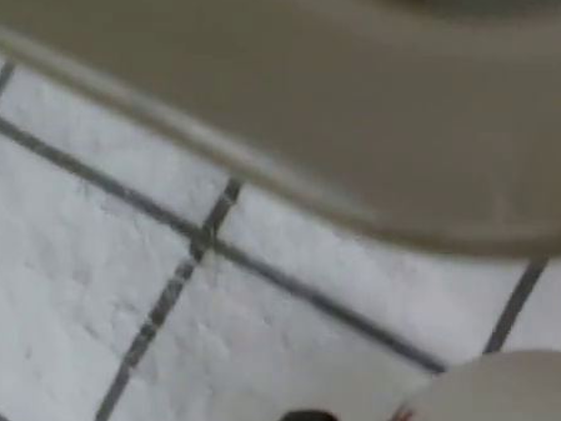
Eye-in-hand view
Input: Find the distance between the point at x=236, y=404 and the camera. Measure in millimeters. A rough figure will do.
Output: 168 mm
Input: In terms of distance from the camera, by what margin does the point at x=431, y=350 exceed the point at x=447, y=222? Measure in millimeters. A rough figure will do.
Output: 90 mm
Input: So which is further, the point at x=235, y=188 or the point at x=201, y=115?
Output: the point at x=235, y=188
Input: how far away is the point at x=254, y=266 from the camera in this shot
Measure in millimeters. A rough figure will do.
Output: 172 mm
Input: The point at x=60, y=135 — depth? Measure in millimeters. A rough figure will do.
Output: 191 mm
